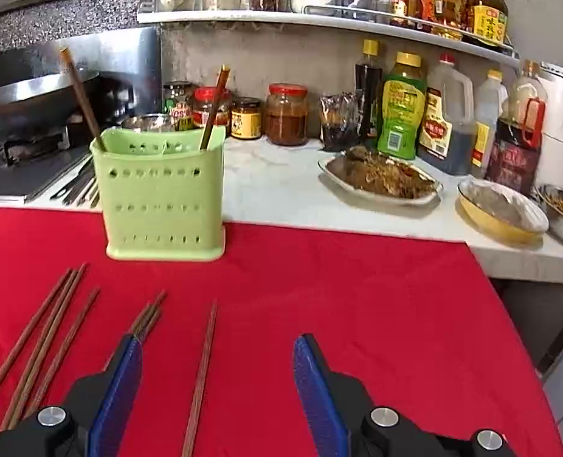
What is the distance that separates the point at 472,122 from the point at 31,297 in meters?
0.865

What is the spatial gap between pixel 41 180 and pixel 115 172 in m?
0.326

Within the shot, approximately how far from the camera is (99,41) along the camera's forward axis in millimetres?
751

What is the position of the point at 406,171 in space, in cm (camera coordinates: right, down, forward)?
(23.6, -10.6, 67.0)

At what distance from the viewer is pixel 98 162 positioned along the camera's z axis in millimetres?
350

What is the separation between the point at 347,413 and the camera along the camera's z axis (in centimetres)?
7.9

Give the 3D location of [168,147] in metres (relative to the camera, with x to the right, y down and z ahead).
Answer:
(-0.133, -0.098, 0.428)

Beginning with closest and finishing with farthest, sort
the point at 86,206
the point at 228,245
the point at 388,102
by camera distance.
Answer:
the point at 228,245
the point at 86,206
the point at 388,102

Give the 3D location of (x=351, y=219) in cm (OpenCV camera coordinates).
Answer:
(10.4, -1.3, 54.5)

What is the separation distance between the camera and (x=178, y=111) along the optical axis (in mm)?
785

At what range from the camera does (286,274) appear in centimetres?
41.2

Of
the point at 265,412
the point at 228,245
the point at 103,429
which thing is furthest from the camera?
the point at 228,245

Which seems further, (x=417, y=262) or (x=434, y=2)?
(x=434, y=2)

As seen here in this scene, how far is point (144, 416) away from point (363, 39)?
2.698 ft

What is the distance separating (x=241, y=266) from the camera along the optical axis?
41.9cm

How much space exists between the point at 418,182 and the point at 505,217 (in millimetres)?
172

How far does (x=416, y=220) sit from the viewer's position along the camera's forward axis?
1.859 ft

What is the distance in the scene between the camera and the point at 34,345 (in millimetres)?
278

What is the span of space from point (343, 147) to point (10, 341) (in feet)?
2.350

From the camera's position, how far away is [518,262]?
53.2 cm

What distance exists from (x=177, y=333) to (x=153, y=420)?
94 millimetres

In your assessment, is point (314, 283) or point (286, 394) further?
point (314, 283)

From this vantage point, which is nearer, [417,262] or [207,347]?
[207,347]
